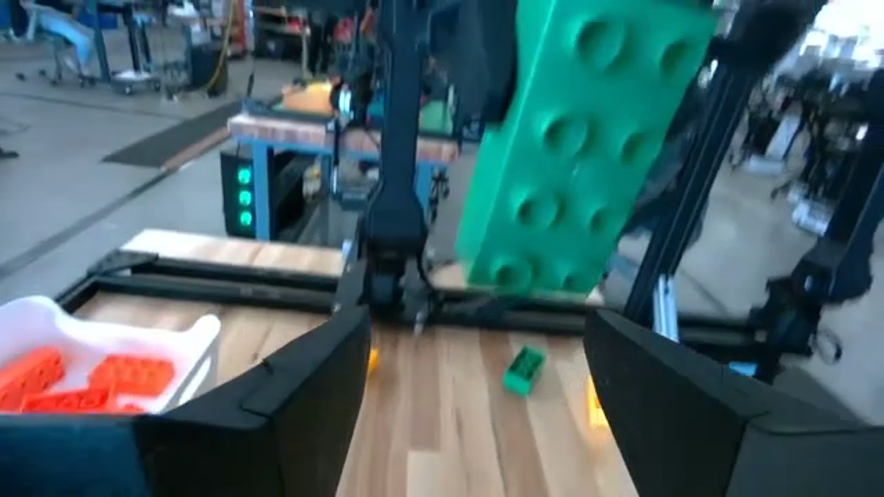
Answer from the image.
Which gripper-frame move puts the fingers right at the green block at (522, 372)? Give it in centimetres.
Answer: 8.0 to the right, 25.6 down, 35.0 forward
